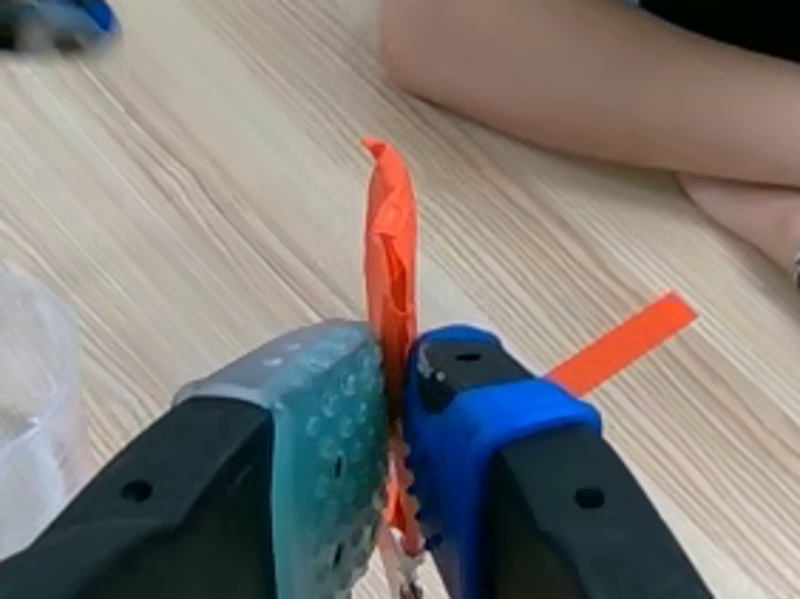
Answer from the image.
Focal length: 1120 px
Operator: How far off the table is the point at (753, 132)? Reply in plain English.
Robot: The point at (753, 132) is 6.4 centimeters above the table.
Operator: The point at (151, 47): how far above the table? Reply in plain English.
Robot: The point at (151, 47) is 0.0 centimeters above the table.
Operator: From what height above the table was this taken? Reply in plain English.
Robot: The lens's height over the table is 43.8 centimeters.
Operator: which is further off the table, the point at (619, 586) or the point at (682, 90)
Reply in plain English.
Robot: Of the point at (619, 586) and the point at (682, 90), the point at (619, 586) is higher.
